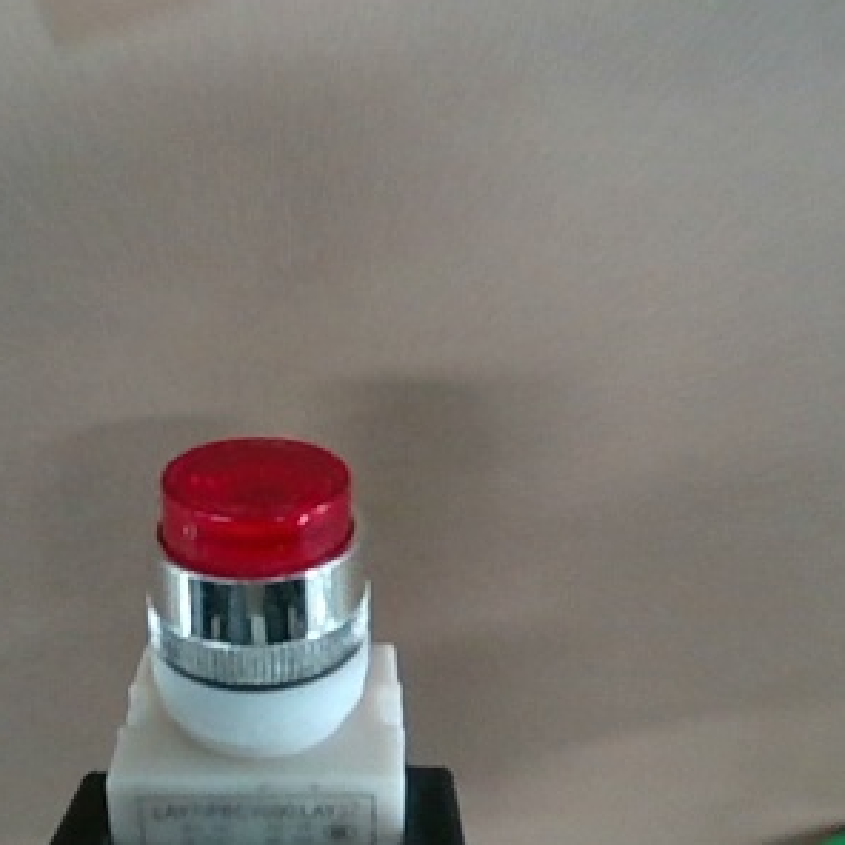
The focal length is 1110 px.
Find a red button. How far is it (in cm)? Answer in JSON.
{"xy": [255, 503], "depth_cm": 12.8}
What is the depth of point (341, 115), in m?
0.15
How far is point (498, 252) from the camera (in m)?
0.15
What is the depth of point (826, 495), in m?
0.17
